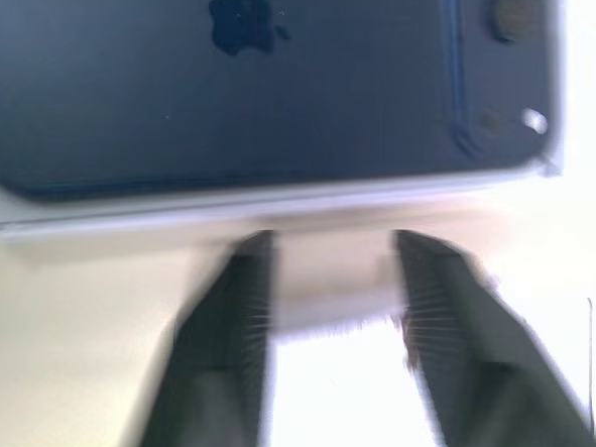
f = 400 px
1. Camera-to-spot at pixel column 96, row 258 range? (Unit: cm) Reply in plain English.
Looks like 11.1cm.
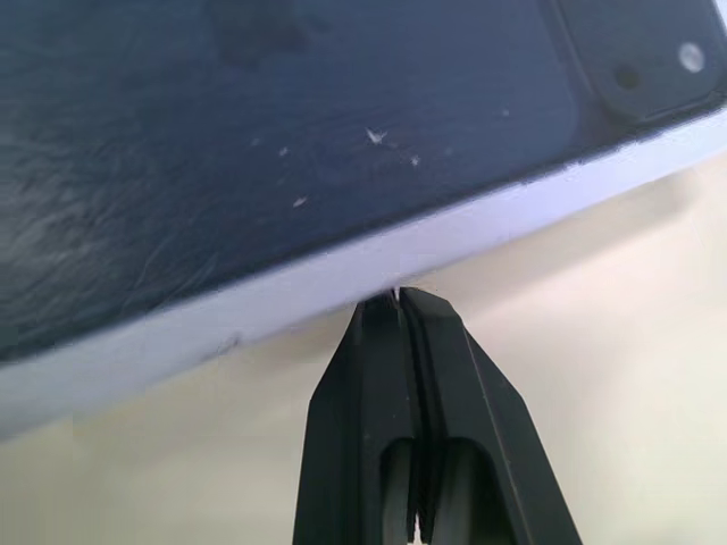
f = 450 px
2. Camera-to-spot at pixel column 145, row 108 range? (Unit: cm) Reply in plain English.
Looks like 7.1cm.
